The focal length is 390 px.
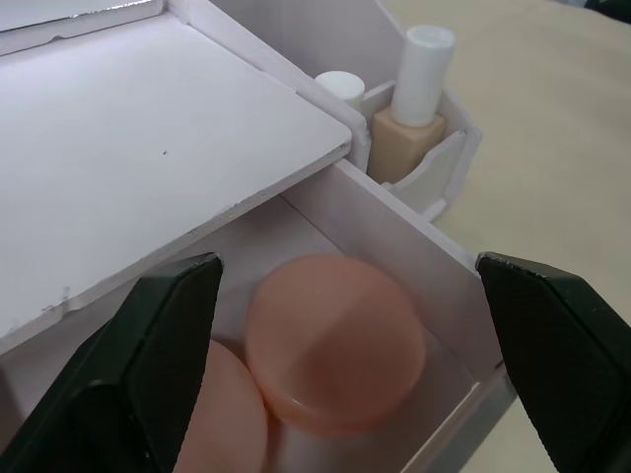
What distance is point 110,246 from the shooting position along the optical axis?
0.346 feet

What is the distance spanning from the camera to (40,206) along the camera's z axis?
0.376 ft

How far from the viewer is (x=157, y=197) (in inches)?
4.64

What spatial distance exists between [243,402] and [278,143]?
0.084 m

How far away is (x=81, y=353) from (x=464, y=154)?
23.5 centimetres

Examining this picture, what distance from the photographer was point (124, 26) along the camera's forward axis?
0.605ft

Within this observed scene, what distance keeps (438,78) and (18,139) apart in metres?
0.189

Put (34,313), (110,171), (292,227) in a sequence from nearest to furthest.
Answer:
(34,313)
(110,171)
(292,227)

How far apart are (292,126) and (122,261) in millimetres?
75

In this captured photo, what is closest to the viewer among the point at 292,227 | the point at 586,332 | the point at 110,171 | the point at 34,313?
the point at 586,332

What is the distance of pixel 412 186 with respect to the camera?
8.61 inches

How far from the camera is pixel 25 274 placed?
0.324ft

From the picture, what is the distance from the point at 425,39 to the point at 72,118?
0.534 feet

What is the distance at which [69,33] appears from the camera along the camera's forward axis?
171 millimetres

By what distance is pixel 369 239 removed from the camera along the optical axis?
0.142 m

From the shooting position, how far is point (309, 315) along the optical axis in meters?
0.115

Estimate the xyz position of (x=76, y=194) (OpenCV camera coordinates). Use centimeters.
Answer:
(-7.3, -1.2, 11.8)

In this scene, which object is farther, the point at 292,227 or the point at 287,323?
the point at 292,227

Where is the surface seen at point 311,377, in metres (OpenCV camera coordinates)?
(-0.001, 0.038, 0.103)

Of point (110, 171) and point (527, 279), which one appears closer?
point (527, 279)

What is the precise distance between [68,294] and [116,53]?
0.410 feet

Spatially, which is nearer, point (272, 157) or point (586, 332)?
point (586, 332)

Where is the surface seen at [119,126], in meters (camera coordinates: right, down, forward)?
(-0.072, -0.039, 0.141)
